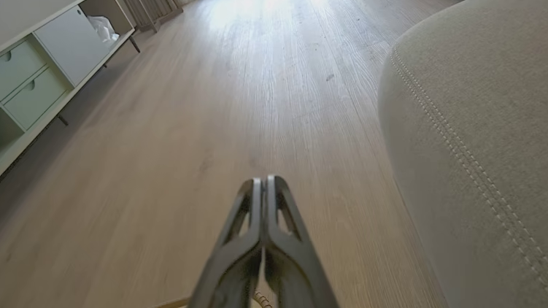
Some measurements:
Estimate the camera's range to the surface at (x=206, y=165). [inches] Roughly is fine.
=> Roughly 41 in.
Please report the distance between the lens and the surface at (x=252, y=77). [inches] Roughly is fine.
=> Roughly 54 in.
Out of the surface at (x=487, y=125) and the surface at (x=141, y=300), which is closer in?
=> The surface at (x=487, y=125).
Which has the larger distance to the camera, the surface at (x=112, y=214) or the surface at (x=103, y=163)?
=> The surface at (x=103, y=163).
